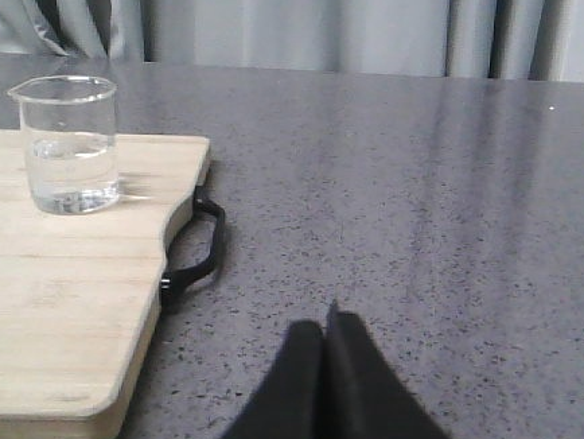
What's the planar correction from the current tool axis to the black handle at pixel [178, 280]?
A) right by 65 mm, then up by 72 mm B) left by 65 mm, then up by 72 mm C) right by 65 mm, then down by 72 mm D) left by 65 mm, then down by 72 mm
D)
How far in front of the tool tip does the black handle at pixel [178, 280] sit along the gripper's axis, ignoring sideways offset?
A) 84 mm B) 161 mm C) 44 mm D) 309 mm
B)
